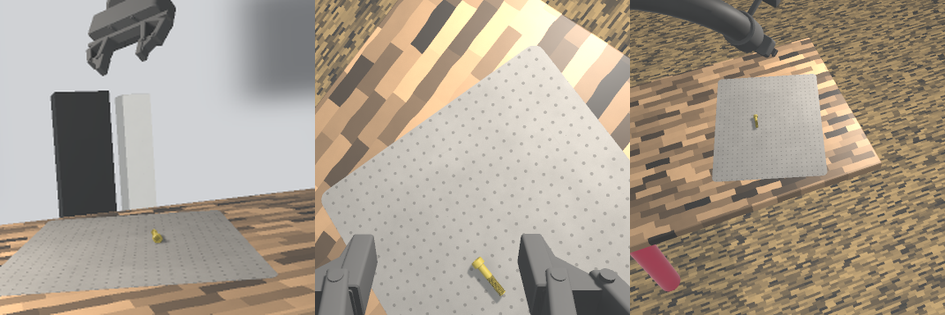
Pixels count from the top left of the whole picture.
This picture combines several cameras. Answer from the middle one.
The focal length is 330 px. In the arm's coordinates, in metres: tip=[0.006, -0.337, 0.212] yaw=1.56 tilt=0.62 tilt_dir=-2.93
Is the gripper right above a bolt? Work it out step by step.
Bolt: at (488, 275)
Spot straight below the gripper: (481, 211)
Error right in the image ~ 0.007 m
Error up in the image ~ -0.063 m
Image right, in the arm's axes = (cos(yaw), sin(yaw)) = (cos(1.56), sin(1.56)) = (0.011, 1.000)
Image up, in the arm's axes = (-sin(yaw), cos(yaw)) = (-1.000, 0.011)
Move = error right * image right + error up * image up = 0.007 * (0.011, 1.000) + (-0.063) * (-1.000, 0.011) = (0.063, 0.006) m
New position = tip + move = (0.006, -0.337) + (0.063, 0.006) = (0.069, -0.331) m
Length of the move = sqrt(0.063**2 + 0.006**2) = 0.063 m
Lined up (within 0.02 m)? 0.063 >= 0.02, so no
